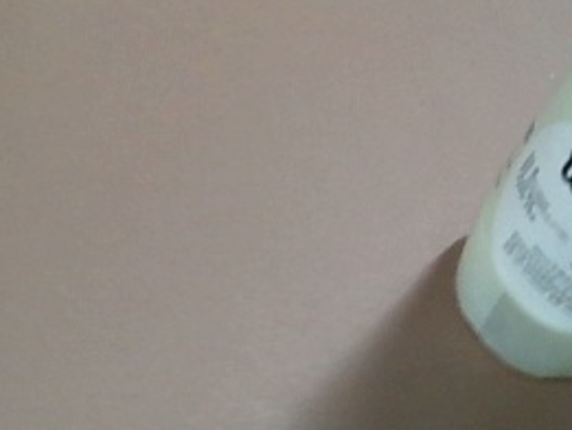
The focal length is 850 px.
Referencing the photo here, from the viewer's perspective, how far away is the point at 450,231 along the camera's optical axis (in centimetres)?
32.3

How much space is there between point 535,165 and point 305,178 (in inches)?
3.88

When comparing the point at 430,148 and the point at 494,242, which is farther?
the point at 430,148

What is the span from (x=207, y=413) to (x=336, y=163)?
0.115m

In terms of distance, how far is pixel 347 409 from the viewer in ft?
0.884

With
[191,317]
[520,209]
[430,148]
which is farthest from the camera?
[430,148]

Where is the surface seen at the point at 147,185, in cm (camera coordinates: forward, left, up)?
(30.4, 4.9, 1.1)

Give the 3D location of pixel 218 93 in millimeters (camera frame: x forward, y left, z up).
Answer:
(338, 27, 49)

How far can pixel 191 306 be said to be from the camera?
0.279 meters

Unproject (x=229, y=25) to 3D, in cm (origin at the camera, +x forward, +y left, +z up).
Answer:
(36.4, 2.5, 8.2)

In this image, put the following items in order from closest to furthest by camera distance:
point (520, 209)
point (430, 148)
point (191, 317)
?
point (520, 209), point (191, 317), point (430, 148)

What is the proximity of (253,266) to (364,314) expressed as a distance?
0.042 m

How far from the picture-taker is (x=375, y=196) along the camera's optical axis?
0.325m

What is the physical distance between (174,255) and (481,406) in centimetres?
11.3

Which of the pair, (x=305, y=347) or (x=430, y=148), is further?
(x=430, y=148)

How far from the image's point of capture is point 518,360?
11.25 inches

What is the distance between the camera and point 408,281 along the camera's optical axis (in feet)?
0.999

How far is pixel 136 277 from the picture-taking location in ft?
0.921

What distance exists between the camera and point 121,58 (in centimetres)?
33.8

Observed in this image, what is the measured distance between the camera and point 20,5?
343 mm

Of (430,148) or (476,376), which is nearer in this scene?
(476,376)

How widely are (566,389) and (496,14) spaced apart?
0.652 feet

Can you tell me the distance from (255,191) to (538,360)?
0.374 feet
